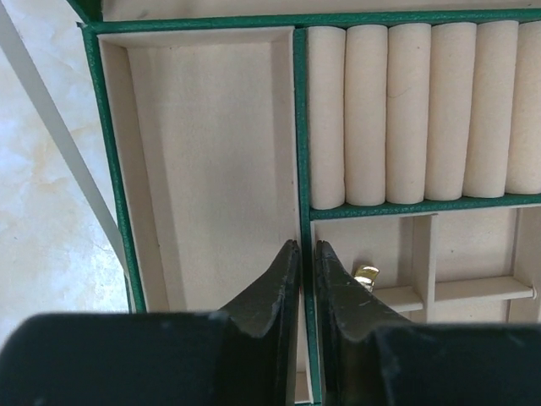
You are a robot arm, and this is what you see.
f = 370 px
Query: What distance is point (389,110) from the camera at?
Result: 12.5cm.
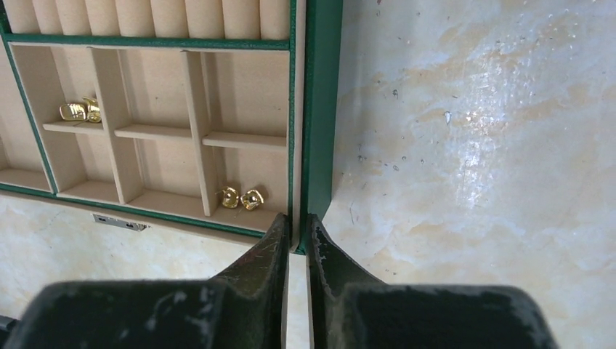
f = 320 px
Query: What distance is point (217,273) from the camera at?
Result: 7.9cm.
